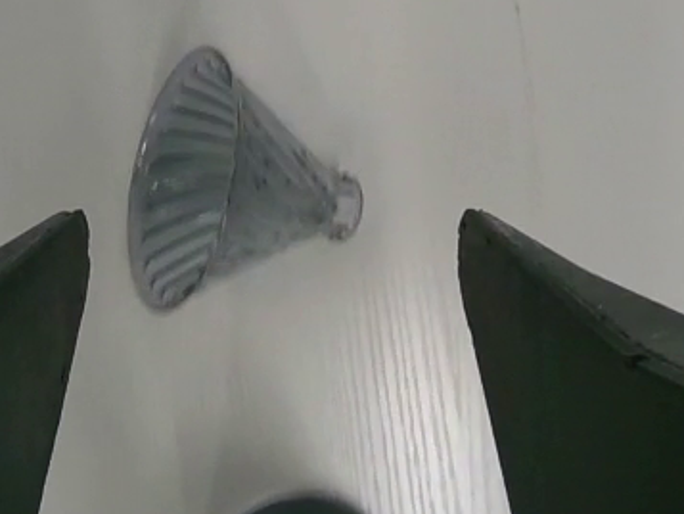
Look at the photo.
**Question:** I need to line up with the cone at (227, 188). How far sideways?
A) right 2.2 cm B) left 2.2 cm
**Answer:** B

